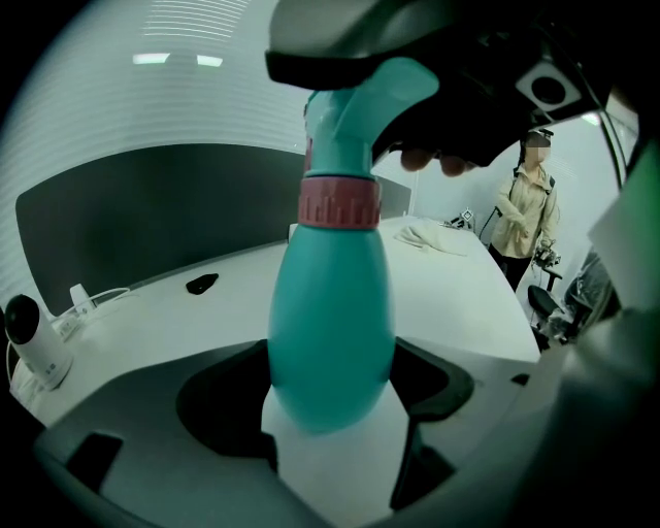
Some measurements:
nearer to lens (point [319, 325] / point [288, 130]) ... point [319, 325]
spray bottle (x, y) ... [332, 309]
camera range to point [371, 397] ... 0.060 m
